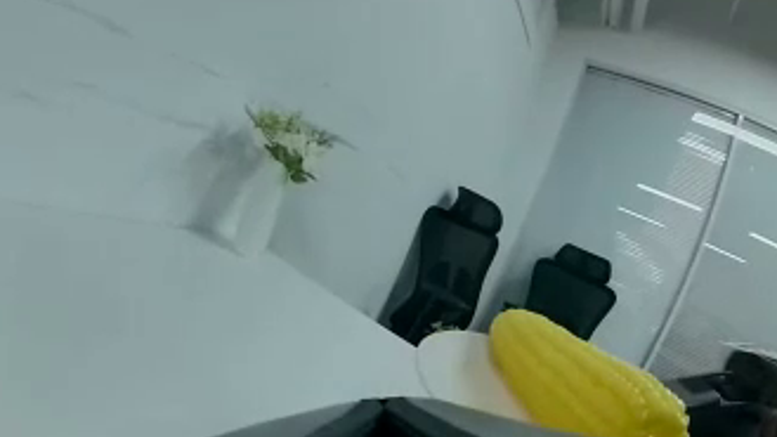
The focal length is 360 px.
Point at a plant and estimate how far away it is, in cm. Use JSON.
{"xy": [289, 138], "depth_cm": 68.6}
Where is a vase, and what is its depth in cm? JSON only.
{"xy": [246, 201], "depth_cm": 73.1}
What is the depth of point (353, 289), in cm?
144.9
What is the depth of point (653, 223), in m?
2.015
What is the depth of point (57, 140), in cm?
46.8
